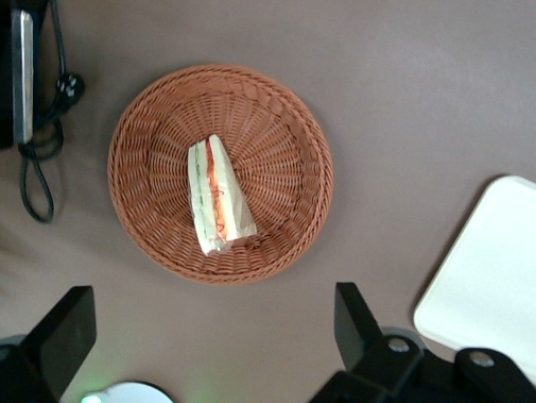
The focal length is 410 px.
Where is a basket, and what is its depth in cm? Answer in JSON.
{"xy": [138, 212], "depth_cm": 56.5}
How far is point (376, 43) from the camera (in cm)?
53.0
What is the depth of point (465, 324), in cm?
60.0
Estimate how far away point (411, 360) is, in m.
0.10
